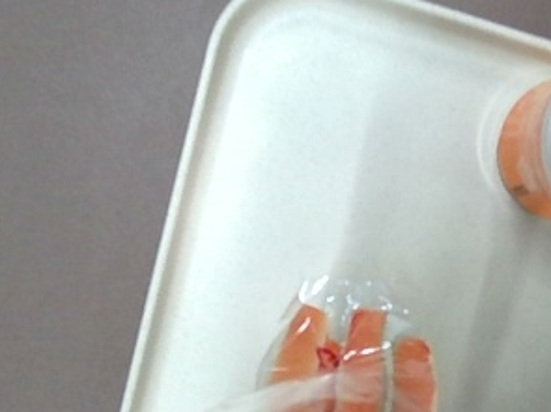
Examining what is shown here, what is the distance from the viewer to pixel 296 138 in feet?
0.860

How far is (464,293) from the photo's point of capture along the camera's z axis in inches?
10.19

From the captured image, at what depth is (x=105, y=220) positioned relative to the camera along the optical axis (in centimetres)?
27.2

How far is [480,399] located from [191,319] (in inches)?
4.42

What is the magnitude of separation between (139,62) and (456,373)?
160mm

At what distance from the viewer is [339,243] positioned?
0.861ft

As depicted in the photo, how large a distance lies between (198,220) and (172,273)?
0.021 metres

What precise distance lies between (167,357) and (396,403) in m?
0.121

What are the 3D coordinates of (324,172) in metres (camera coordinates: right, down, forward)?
(0.018, -0.012, 0.262)

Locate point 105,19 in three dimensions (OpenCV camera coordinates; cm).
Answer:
(-5.7, -6.4, 26.8)

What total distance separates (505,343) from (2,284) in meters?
0.186

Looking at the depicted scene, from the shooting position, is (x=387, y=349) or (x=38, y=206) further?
(x=38, y=206)

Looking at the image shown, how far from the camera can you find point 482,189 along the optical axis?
0.257m

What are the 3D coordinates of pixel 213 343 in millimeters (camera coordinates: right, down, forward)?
(-22, 51, 268)

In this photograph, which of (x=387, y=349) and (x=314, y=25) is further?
(x=314, y=25)

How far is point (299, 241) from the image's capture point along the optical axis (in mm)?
264

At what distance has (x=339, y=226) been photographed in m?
0.262

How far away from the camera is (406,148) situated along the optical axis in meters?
0.259

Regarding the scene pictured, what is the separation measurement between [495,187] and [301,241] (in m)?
0.073

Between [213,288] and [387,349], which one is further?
[213,288]

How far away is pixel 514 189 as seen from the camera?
246mm
